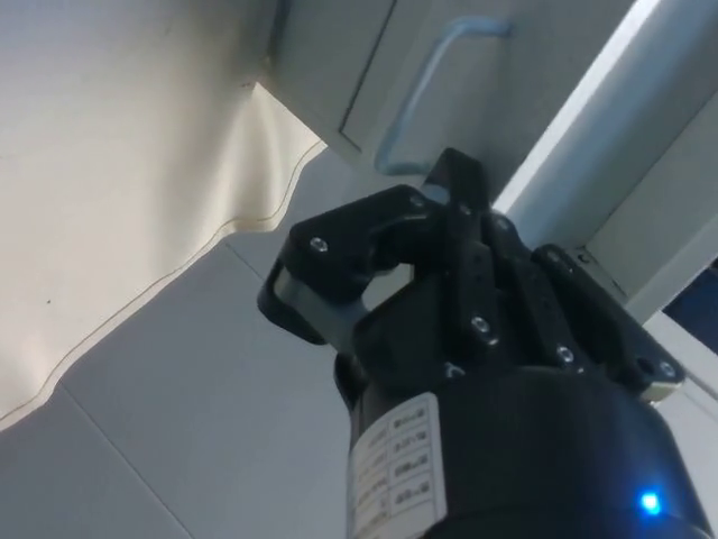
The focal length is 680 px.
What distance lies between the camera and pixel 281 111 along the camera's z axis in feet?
1.969

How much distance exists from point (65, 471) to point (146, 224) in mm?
832

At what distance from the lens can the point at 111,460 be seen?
1235 millimetres

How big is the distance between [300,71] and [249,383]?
873mm

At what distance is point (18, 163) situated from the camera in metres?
0.435

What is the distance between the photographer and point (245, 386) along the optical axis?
1292 mm

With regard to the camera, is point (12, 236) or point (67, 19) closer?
point (67, 19)

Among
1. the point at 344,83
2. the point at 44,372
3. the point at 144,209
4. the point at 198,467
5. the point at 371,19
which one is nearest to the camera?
the point at 371,19

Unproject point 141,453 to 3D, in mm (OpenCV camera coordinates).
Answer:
(-397, 310, 1242)

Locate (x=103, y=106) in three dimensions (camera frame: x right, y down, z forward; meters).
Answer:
(-0.169, -0.115, 0.451)

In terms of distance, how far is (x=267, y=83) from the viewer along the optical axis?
1.766ft

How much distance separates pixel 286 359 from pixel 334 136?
33.09 inches

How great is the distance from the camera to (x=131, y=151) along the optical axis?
500mm

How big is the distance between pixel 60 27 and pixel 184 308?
989mm

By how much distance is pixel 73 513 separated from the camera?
1.197 meters

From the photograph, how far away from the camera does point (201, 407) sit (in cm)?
127.7

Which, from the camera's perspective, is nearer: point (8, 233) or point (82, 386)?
point (8, 233)

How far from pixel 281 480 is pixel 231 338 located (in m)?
0.283

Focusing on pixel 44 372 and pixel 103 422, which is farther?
pixel 103 422

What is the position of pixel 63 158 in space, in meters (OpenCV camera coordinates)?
(-0.199, -0.082, 0.459)

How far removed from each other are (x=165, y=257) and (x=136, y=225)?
0.068 metres

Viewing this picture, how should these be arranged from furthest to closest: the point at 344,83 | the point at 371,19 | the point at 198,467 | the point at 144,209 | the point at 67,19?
the point at 198,467
the point at 144,209
the point at 344,83
the point at 371,19
the point at 67,19

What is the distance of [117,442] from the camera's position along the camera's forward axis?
1.248 m
